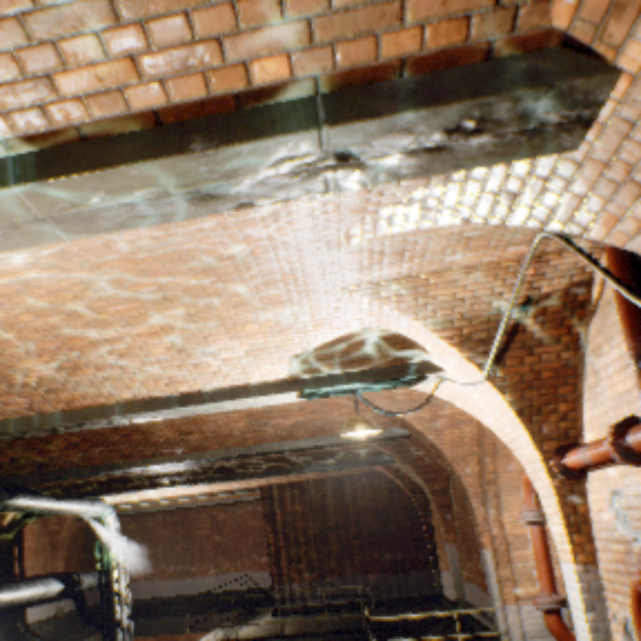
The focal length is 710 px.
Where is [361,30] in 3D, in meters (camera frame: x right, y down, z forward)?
(0.12, -0.99, 2.63)

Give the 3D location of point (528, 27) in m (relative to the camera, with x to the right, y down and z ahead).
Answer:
(0.70, -1.00, 2.74)

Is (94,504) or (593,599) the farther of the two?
(94,504)

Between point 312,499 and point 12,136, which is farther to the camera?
point 312,499

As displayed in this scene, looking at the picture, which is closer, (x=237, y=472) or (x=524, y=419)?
(x=524, y=419)

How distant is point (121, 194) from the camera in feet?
9.85

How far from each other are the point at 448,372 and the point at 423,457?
9230 mm

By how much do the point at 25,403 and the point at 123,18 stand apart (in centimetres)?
589

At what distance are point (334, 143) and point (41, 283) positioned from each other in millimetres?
2889

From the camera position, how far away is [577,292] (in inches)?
254

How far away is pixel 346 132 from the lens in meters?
2.85

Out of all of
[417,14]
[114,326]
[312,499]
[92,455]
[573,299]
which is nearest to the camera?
[417,14]

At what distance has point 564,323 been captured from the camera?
6.70 metres

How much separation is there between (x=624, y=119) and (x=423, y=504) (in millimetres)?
19323

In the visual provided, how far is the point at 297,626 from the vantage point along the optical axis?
20.0 meters

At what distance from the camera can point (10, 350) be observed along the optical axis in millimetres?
6274

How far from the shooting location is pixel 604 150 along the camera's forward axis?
322 centimetres

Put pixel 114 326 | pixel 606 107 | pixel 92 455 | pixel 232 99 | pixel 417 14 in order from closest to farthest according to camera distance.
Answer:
pixel 417 14, pixel 232 99, pixel 606 107, pixel 114 326, pixel 92 455

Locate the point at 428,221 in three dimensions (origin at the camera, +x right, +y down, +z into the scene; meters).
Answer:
(0.62, -0.57, 4.54)

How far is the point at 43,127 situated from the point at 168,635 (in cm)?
2918

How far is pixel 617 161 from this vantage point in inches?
127

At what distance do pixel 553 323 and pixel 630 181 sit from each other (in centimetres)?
353

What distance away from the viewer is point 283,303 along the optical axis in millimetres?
6174
